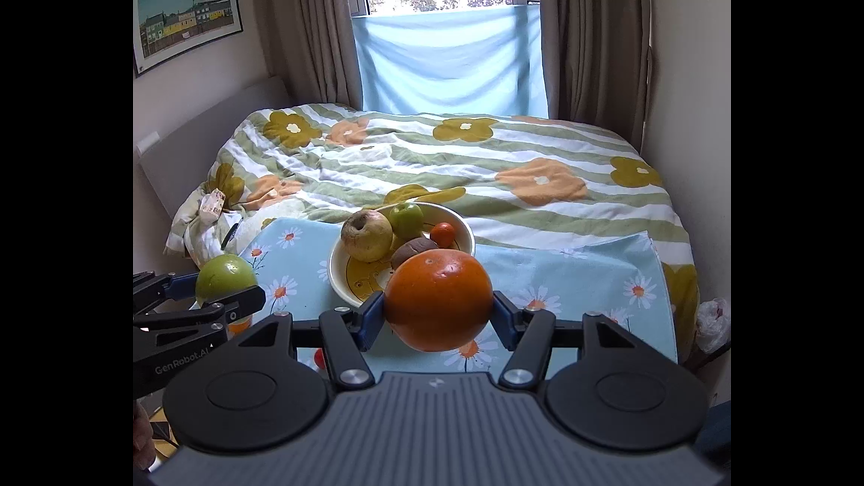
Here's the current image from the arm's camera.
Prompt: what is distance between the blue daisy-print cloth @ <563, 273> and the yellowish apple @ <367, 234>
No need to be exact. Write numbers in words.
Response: twenty-seven centimetres

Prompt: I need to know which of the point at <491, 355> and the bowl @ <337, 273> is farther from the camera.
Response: the bowl @ <337, 273>

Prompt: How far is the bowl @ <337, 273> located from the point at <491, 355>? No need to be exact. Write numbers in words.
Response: twenty-two centimetres

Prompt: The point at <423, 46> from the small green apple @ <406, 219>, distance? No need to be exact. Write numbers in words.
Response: one hundred forty-one centimetres

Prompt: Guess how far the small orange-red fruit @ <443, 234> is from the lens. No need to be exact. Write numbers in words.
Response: thirty-eight centimetres

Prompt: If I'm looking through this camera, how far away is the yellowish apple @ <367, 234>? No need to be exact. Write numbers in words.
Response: thirty-five centimetres

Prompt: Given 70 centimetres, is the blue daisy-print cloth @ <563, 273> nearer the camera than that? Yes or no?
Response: yes

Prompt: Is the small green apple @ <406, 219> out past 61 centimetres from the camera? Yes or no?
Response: no

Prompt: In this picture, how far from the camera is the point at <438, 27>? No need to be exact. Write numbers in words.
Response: one hundred twenty-six centimetres

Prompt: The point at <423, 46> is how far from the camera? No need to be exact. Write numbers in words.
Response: one hundred thirty-five centimetres

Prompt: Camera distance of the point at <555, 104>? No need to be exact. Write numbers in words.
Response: one hundred twenty-seven centimetres

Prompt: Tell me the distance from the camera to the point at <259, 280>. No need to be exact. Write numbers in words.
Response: thirty-nine centimetres

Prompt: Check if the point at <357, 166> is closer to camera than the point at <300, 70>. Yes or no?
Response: yes

